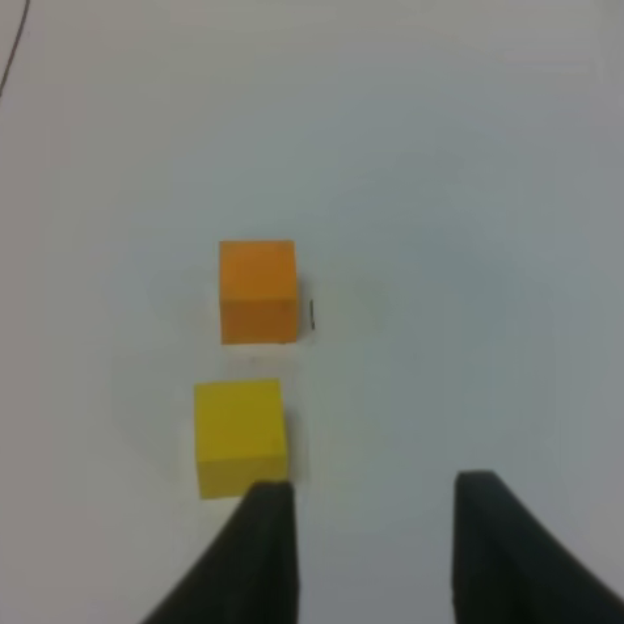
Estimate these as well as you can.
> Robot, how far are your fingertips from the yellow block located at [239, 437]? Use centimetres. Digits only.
23.3
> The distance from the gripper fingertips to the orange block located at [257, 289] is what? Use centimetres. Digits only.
28.2
